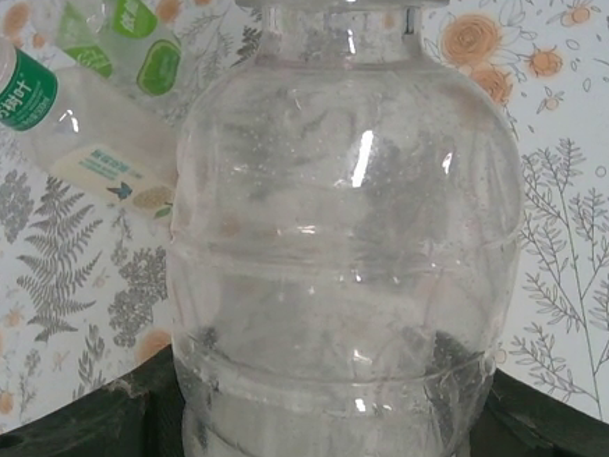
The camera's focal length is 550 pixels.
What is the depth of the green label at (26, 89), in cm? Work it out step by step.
Physical size ~ 3.8 cm
Edges: (4, 122), (43, 66)
Apparent size = sqrt((43 - 4)**2 + (122 - 66)**2) = 68 px
Distance = focal length * physical size / apparent size = 550 * 3.8 / 68 = 30.7 cm
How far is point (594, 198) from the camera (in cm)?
32.6
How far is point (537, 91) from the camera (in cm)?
35.4
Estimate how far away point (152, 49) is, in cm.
41.8
